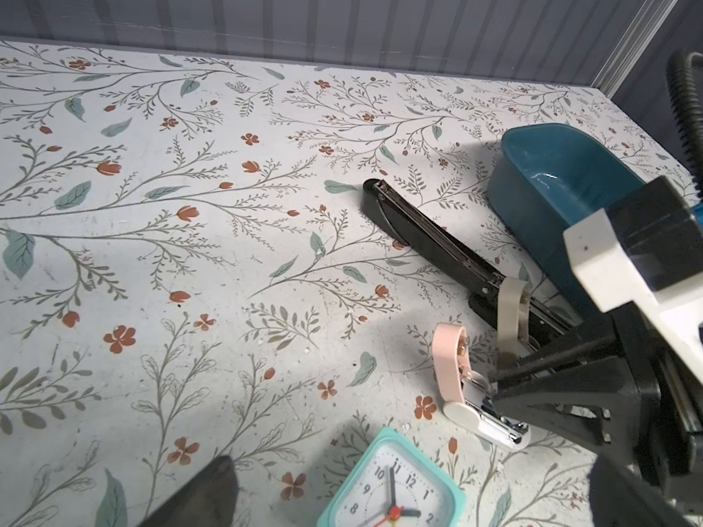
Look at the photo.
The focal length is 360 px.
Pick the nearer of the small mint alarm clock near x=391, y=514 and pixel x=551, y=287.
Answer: the small mint alarm clock near x=391, y=514
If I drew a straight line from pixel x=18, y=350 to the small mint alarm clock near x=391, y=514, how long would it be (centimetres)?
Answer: 22.6 centimetres
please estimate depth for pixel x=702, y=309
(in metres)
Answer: 0.136 metres
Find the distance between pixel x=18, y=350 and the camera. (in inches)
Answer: 9.3 inches
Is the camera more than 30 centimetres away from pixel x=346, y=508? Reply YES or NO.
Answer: NO
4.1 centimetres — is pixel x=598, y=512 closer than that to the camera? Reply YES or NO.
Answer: NO
